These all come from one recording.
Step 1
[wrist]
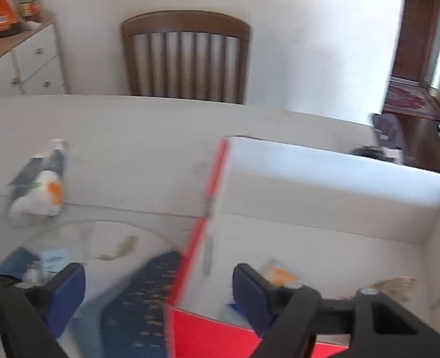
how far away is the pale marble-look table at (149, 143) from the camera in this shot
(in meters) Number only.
0.546
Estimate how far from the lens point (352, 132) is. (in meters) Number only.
0.603
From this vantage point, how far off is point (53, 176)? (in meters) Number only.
0.372
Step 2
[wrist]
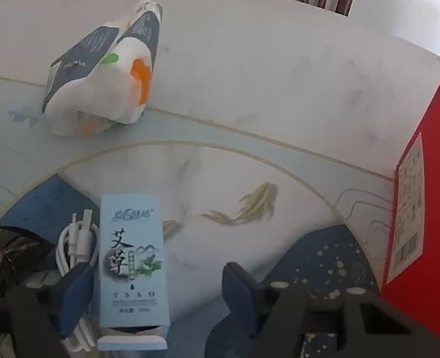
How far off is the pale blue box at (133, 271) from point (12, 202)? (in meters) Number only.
0.110
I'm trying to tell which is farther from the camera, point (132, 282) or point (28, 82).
point (28, 82)
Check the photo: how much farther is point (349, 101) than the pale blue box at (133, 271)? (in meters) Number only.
0.158
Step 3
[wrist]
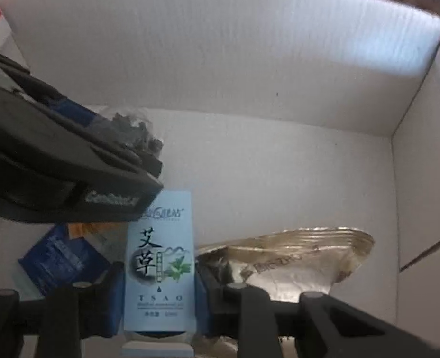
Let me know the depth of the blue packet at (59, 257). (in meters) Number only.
0.187
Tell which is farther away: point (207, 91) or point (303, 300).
point (207, 91)
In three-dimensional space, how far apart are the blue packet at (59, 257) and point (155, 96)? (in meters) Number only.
0.129
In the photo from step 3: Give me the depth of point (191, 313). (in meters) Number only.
0.122
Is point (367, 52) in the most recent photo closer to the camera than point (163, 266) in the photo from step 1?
Yes.
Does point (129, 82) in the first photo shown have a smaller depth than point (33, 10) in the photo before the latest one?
No.
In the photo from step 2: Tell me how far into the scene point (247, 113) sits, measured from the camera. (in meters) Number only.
0.274
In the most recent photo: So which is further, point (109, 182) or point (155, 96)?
point (155, 96)
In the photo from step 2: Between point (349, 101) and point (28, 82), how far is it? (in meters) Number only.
0.295
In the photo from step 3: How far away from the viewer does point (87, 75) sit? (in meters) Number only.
0.230
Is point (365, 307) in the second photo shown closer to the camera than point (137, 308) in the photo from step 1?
Yes.
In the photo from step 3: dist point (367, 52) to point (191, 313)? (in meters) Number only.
0.167
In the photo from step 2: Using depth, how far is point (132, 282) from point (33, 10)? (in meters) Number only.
0.416
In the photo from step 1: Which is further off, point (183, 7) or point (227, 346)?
point (183, 7)
